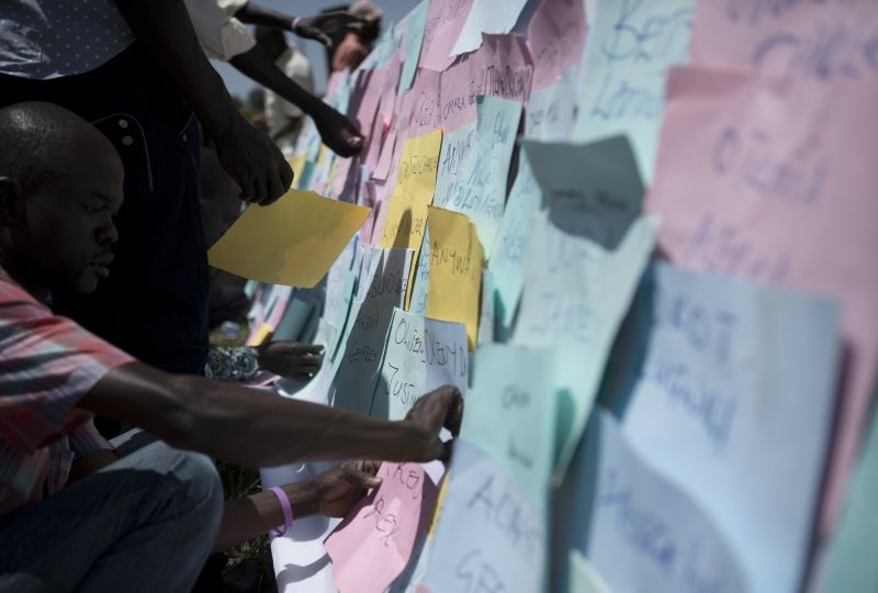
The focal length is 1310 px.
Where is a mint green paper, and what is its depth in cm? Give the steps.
Location: (578, 308)
Opposite edges: (556, 481), (589, 213)
Size in the image = sqrt((589 - 556)^2 + (481 - 213)^2) = 270 px
True size: about 18.0 cm
Depth = focal length * true size / size in the image = 1310 * 18.0 / 270 = 87.3 cm
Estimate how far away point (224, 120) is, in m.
1.219
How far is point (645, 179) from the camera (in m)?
0.843
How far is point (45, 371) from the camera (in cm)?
92.3
